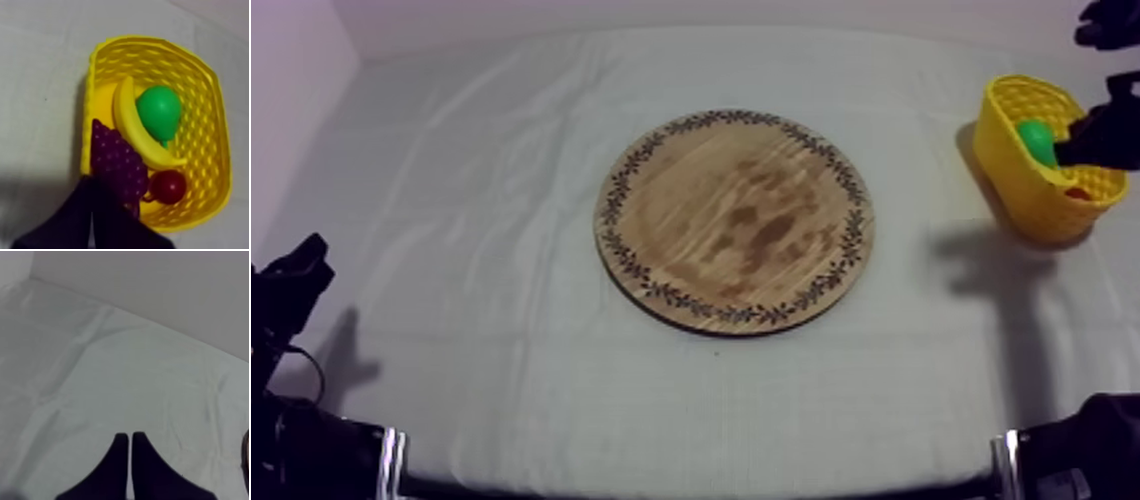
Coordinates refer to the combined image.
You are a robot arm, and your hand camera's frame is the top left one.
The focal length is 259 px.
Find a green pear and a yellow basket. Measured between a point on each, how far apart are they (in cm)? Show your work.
Green pear: at (159, 111), depth ≈ 32.8 cm
Yellow basket: at (203, 75), depth ≈ 32.0 cm
Difference in the image plane ≈ 7.8 cm
Depth difference = 32.8 − 32.0 = 0.8 cm
Straight-line distance = √(difference in the image plane² + depth difference²) = √(7.8² + 0.8²) = 7.8 cm
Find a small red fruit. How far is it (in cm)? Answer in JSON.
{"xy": [168, 186], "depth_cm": 30.2}
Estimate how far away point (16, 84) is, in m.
0.335
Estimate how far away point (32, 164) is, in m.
0.308
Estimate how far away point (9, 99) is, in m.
0.325
